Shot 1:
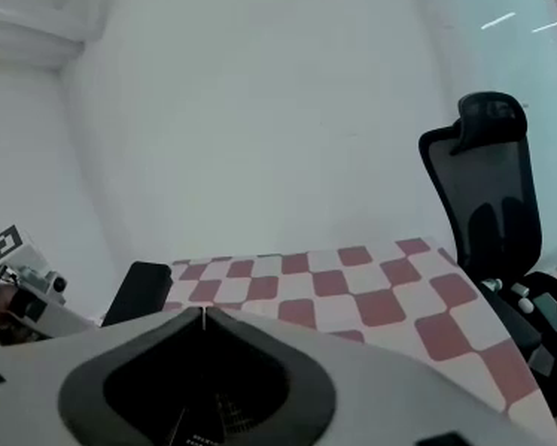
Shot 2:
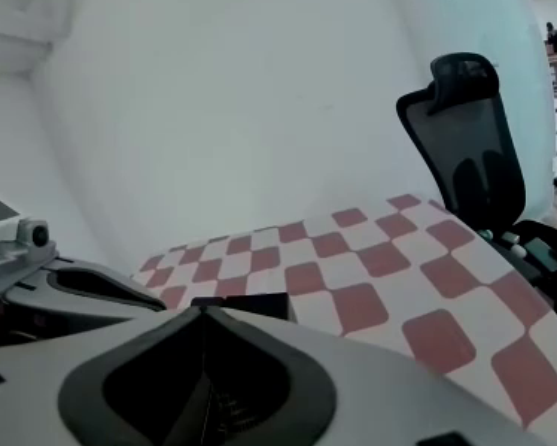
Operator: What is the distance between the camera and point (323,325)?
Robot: 31.8 cm, roughly.
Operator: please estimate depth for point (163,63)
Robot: Point (163,63) sits about 82.4 cm away.
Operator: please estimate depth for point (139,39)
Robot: 75.2 cm or so.
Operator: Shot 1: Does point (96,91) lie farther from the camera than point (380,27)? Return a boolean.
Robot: true
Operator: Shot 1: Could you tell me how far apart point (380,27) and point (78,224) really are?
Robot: Estimated: 201.7 cm.
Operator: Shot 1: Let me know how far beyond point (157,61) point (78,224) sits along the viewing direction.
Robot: I'd say 22.2 cm.
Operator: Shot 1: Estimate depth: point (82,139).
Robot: Its depth is about 104.7 cm.
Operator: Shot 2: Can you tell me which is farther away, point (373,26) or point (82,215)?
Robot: I'd go with point (82,215).
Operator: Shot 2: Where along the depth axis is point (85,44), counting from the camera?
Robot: Roughly 70.3 cm from the viewpoint.
